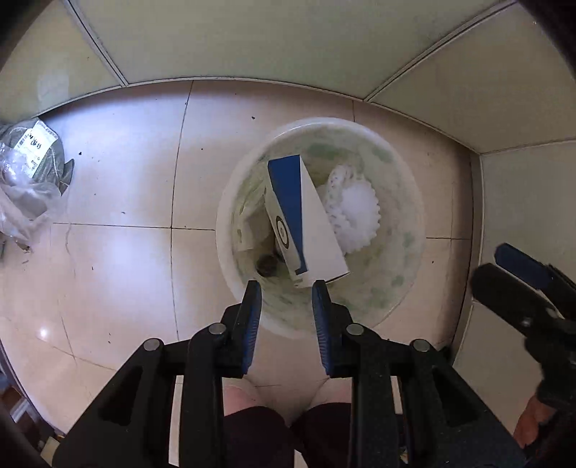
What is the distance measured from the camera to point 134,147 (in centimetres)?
22.8

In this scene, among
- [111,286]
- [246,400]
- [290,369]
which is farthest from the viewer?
[290,369]

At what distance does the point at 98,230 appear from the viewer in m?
0.23

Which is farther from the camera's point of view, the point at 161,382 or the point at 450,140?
the point at 450,140

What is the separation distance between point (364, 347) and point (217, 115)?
0.29 metres

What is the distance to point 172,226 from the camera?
0.26 metres

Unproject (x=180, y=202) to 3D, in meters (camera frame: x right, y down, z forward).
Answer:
(-0.137, -0.037, 0.256)

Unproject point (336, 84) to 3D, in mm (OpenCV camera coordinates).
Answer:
(66, -201, 248)

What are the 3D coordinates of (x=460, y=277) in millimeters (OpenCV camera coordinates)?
(403, 107, 396)

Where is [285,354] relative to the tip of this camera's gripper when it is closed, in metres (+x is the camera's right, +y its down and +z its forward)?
(-0.005, 0.161, 0.185)

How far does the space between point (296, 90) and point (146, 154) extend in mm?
227

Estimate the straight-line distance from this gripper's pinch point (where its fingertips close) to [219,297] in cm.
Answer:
18.7

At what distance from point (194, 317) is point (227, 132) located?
0.841 ft

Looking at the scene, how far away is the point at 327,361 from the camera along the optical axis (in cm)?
6.9

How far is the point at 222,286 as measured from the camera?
0.28 meters

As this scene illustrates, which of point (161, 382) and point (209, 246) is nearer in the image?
point (161, 382)

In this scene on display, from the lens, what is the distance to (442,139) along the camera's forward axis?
1.117 feet

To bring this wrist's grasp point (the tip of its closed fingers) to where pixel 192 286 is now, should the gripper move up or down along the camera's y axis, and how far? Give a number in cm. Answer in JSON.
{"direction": "down", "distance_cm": 3.8}

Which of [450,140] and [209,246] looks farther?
[450,140]

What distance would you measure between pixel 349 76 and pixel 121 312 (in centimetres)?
46.1

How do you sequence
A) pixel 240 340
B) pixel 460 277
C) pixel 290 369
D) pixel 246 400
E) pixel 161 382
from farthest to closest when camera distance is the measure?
pixel 460 277, pixel 290 369, pixel 246 400, pixel 240 340, pixel 161 382

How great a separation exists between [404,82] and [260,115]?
0.656 feet

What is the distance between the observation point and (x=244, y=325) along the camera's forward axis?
0.08 meters

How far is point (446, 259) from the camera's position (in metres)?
0.37

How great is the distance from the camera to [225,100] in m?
0.25

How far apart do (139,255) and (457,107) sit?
50.9 cm

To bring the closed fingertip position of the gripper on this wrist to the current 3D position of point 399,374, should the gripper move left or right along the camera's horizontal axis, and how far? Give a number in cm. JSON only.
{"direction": "right", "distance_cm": 4.2}
